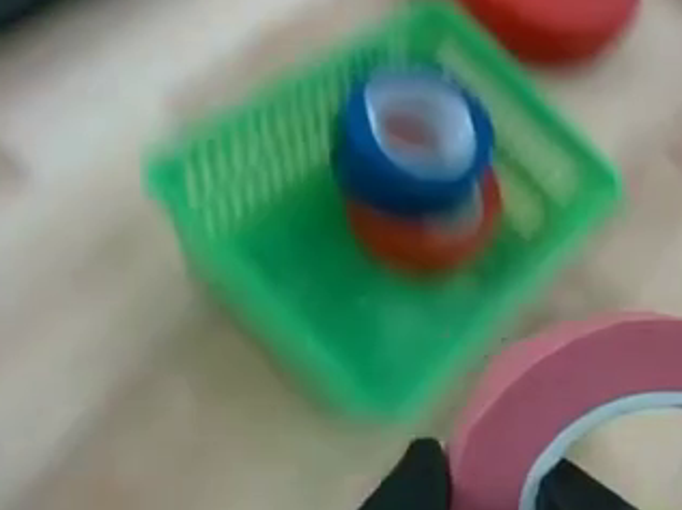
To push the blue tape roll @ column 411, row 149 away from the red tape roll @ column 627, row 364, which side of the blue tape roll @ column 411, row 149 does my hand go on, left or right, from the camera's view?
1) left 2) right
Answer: 2
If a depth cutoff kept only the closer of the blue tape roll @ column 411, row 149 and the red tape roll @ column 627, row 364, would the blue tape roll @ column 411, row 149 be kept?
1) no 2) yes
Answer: 1
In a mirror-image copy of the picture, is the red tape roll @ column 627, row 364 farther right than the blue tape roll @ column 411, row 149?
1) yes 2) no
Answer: 2
